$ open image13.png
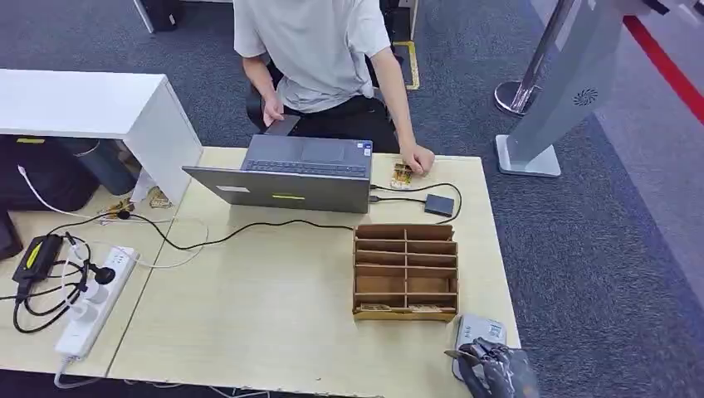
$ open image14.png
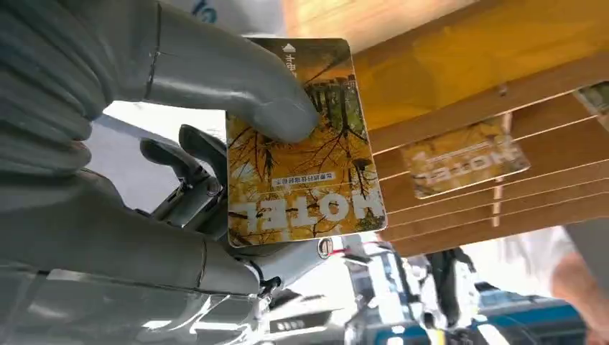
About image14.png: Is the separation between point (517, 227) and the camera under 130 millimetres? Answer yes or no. No
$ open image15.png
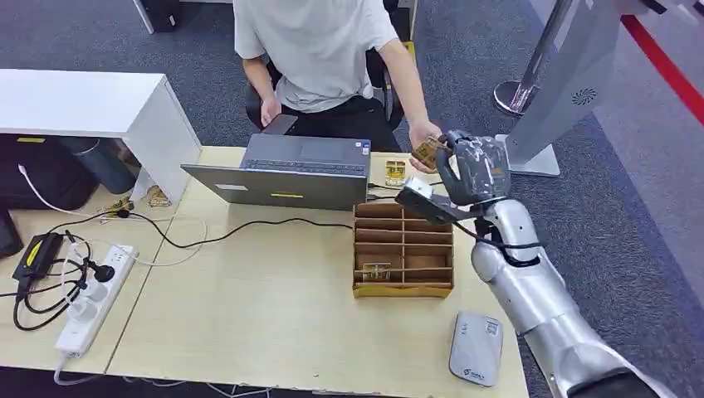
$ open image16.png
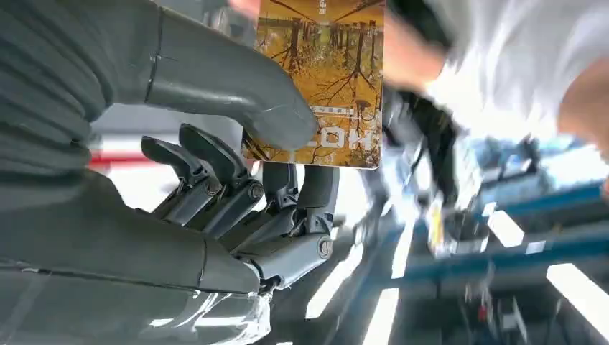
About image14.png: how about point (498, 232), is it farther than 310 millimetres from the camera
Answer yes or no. No
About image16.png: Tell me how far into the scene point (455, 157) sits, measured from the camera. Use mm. 1719 millimetres
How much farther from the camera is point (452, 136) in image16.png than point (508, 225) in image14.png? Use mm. 1465 millimetres
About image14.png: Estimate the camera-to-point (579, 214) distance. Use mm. 229 millimetres
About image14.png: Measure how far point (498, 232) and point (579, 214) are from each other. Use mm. 56 millimetres
